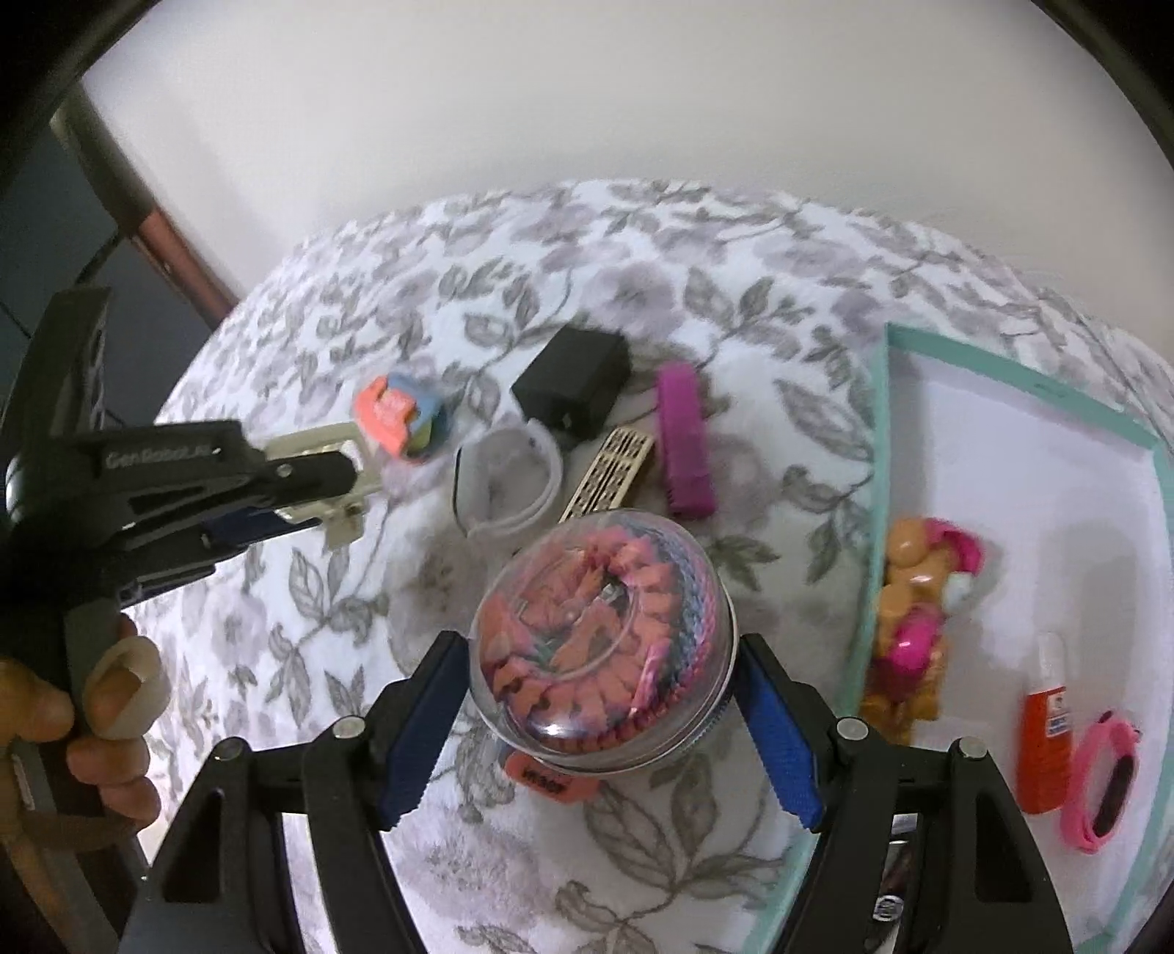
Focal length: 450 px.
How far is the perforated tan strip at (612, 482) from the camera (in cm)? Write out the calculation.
Physical size ~ 2.1 cm
Endpoints: (587, 468), (629, 492)
Size in the image = sqrt((629 - 587)**2 + (492 - 468)**2) = 48 px
Distance from the camera = focal length * physical size / size in the image = 450 * 2.1 / 48 = 19.7 cm
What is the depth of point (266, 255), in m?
0.67
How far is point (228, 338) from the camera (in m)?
0.45
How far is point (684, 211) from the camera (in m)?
0.29
